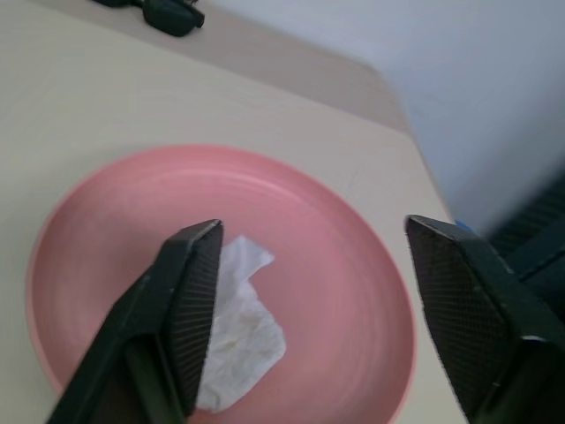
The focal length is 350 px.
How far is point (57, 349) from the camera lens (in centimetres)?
13.7

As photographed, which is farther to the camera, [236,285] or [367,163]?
[367,163]

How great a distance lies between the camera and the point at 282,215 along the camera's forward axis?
10.29 inches

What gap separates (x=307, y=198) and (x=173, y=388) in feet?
0.710

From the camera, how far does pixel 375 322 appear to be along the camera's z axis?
0.708ft

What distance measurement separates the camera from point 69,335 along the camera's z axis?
145 mm

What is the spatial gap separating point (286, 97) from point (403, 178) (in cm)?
16.8

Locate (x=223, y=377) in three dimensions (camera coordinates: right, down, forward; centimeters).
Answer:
(-2.6, 7.8, 16.4)

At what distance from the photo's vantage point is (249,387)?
166mm

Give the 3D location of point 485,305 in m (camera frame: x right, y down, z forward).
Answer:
(0.037, 0.017, 0.063)

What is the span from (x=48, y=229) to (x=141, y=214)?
0.055m

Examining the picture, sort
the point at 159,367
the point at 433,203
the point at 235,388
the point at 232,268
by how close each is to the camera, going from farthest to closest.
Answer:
the point at 433,203 → the point at 232,268 → the point at 235,388 → the point at 159,367

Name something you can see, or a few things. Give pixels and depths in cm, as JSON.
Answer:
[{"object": "tissue", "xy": [239, 331], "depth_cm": 18.4}]

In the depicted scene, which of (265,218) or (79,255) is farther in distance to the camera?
(265,218)

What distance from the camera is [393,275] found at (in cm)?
23.4

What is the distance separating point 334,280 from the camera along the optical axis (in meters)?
0.236

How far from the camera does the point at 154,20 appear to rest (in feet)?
1.379

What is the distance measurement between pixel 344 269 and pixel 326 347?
0.206ft
